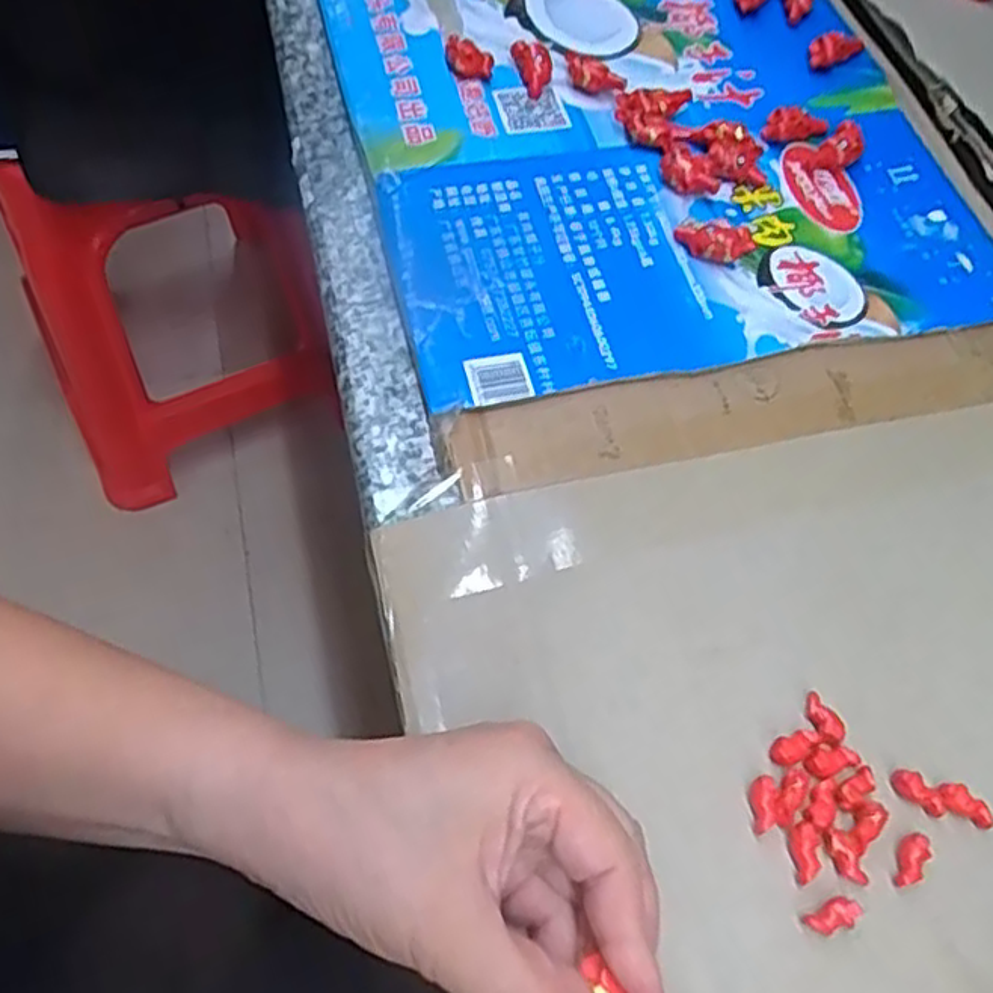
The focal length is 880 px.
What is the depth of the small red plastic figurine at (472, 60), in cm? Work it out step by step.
Edges: (445, 60), (494, 60)
Actual size: about 2.6 cm
Apparent size = 494 - 445 = 49 px
Distance from the camera = focal length * actual size / apparent size = 880 * 2.6 / 49 = 46.7 cm
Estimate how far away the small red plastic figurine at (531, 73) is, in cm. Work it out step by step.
Edges: (516, 41), (540, 96)
Actual size: about 3.3 cm
Apparent size = sqrt((540 - 516)^2 + (96 - 41)^2) = 60 px
Distance from the camera = focal length * actual size / apparent size = 880 * 3.3 / 60 = 48.4 cm
